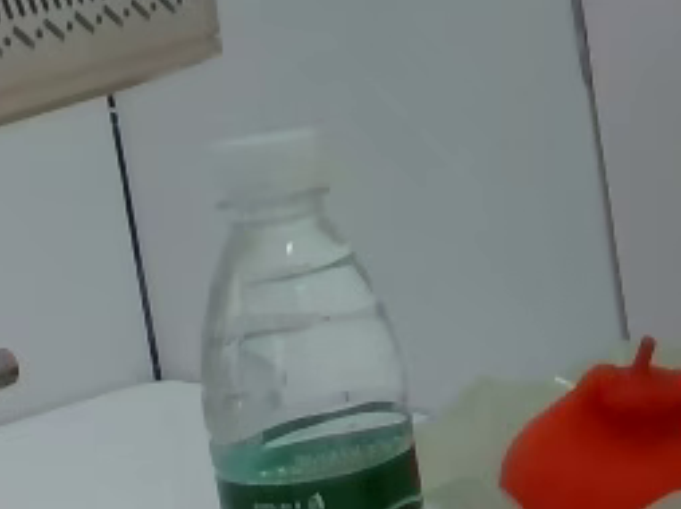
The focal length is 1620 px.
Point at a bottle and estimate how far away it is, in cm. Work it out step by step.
Pixel: (309, 424)
Opposite edges: (212, 461), (411, 430)
Span in pixels = √((411 − 212)² + (461 − 430)²) = 201 px
True span ≈ 5.8 cm
Depth = focal length × true span / span in pixels = 1620 × 5.8 / 201 = 46.7 cm
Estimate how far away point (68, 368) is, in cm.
98.9
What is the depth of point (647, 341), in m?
0.565
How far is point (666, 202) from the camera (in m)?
0.687
